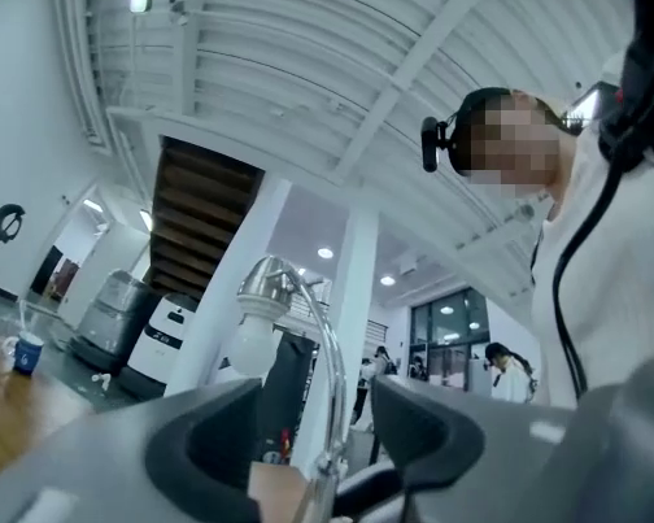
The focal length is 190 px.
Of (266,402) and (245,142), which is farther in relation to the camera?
(245,142)

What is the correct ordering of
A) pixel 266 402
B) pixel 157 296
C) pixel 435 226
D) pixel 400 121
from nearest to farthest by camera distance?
1. pixel 266 402
2. pixel 400 121
3. pixel 157 296
4. pixel 435 226

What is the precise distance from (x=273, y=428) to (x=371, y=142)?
7.516 feet

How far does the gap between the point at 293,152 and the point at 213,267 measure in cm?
170.7

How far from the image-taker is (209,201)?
6.701 feet

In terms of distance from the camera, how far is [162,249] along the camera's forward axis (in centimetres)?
210.6

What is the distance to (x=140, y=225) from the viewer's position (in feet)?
8.64

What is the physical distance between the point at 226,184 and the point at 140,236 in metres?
2.04

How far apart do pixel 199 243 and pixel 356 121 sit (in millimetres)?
2160

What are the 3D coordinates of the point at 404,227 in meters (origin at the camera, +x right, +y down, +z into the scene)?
(0.742, -0.331, 1.828)

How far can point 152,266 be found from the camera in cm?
216.2

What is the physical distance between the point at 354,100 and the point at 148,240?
3.43m

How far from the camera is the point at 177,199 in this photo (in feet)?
6.17

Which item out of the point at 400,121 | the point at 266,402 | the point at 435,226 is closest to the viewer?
the point at 266,402

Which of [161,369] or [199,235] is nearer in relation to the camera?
[161,369]

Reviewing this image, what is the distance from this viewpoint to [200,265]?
2.24 meters

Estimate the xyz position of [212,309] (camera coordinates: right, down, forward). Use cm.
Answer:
(-68.4, 27.8, 102.8)

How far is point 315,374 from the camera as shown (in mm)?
1029

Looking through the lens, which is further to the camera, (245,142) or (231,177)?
(231,177)

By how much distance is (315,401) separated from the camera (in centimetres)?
87.8

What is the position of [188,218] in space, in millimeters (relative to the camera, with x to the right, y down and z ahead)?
(-1661, -554, 2047)

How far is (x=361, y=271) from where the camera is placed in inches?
51.61

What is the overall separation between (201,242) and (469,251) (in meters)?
3.22
